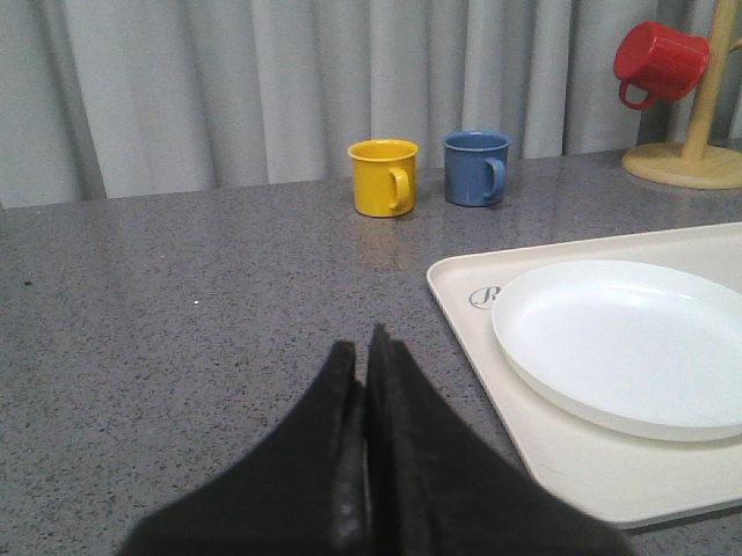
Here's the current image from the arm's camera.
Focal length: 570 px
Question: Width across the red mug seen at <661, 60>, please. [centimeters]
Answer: 9.2 centimeters

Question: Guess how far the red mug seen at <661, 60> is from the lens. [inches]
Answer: 24.3 inches

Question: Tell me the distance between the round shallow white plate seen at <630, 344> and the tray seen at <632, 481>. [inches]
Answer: 4.7 inches

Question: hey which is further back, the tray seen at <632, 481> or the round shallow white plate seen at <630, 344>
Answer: the round shallow white plate

